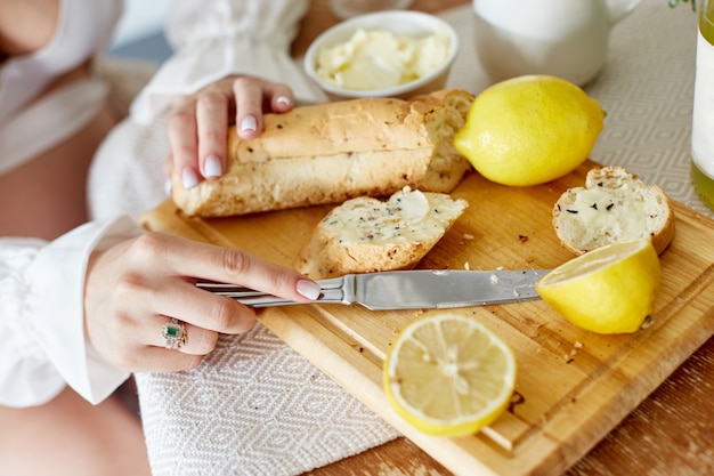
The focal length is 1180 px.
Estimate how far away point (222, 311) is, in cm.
63.9
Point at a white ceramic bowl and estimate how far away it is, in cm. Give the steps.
Position in the image: (396, 27)
Edges: (305, 59), (457, 43)
Size in pixels = sqrt((457 - 305)**2 + (59 - 43)**2) = 153 px
Actual size ~ 10.6 cm
Depth = focal length * actual size / size in pixels = 1180 * 10.6 / 153 = 81.8 cm
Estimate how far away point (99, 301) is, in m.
0.681
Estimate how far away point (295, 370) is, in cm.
64.9
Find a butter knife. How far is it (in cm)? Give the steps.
Position in the image: (408, 290)
Edges: (200, 287), (549, 269)
Size in pixels = sqrt((549 - 200)**2 + (287 - 269)**2) = 349 px
Actual size ~ 18.8 cm
Depth = focal length * actual size / size in pixels = 1180 * 18.8 / 349 = 63.6 cm
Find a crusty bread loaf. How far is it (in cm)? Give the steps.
Position in the image: (338, 155)
Edges: (173, 192), (461, 126)
Size in pixels = sqrt((461 - 173)**2 + (192 - 126)**2) = 295 px
Actual size ~ 17.8 cm
Depth = focal length * actual size / size in pixels = 1180 * 17.8 / 295 = 71.2 cm
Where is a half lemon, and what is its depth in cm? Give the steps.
Position in the image: (448, 374)
Edges: (384, 364), (514, 384)
Size in pixels = sqrt((514 - 384)**2 + (384 - 364)**2) = 132 px
Actual size ~ 6.3 cm
Depth = focal length * actual size / size in pixels = 1180 * 6.3 / 132 = 56.3 cm
